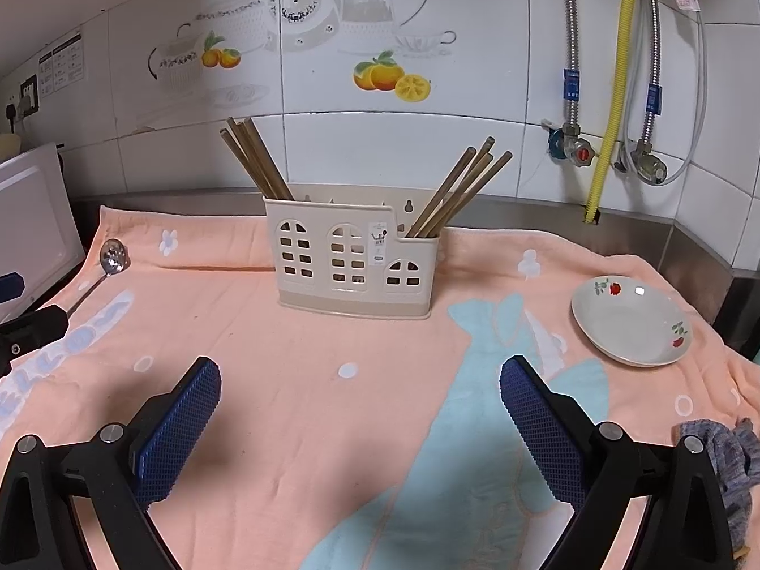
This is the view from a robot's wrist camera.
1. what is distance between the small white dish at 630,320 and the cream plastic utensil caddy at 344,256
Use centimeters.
About 39.4 cm, straight-line.
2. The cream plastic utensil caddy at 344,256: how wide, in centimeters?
It's about 18.7 cm across.
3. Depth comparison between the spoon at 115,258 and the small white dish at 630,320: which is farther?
Looks like the spoon.
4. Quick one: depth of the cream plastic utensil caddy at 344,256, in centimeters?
Approximately 38.2 cm.
